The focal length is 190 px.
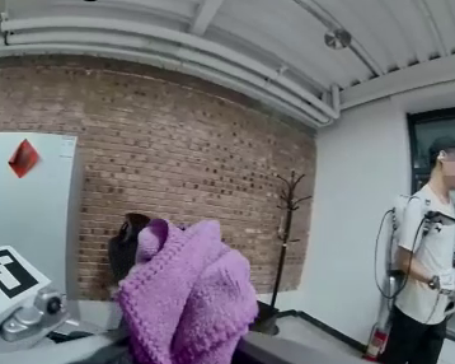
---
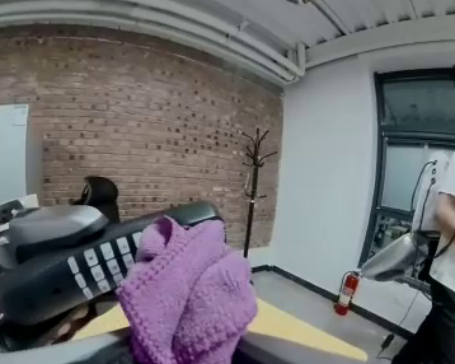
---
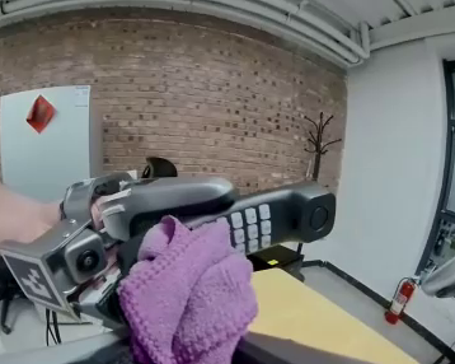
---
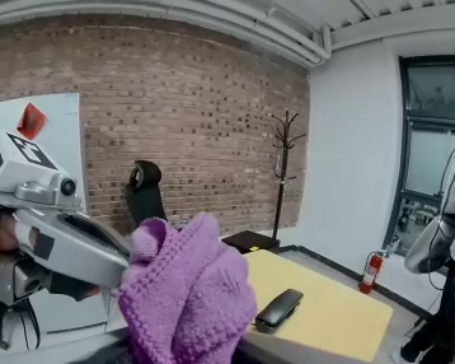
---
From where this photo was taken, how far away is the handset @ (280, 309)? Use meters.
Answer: 0.38 m
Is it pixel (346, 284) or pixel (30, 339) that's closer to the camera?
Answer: Pixel (30, 339)
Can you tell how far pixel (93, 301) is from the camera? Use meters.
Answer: 0.87 m
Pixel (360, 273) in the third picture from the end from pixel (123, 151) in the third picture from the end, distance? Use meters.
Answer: 2.47 m
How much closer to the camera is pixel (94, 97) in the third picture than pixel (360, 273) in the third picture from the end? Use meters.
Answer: 0.39 m
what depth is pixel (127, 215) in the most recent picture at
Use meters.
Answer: 1.50 m
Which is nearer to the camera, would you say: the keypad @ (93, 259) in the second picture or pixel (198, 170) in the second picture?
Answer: The keypad @ (93, 259) in the second picture
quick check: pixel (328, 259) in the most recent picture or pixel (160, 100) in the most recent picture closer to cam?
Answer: Pixel (160, 100) in the most recent picture
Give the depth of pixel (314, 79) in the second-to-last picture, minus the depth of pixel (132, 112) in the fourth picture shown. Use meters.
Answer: 0.61 m
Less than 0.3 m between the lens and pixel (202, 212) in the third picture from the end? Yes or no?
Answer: Yes
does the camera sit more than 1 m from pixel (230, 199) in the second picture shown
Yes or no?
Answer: Yes
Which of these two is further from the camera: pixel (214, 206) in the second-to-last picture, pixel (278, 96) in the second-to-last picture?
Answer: Pixel (278, 96) in the second-to-last picture
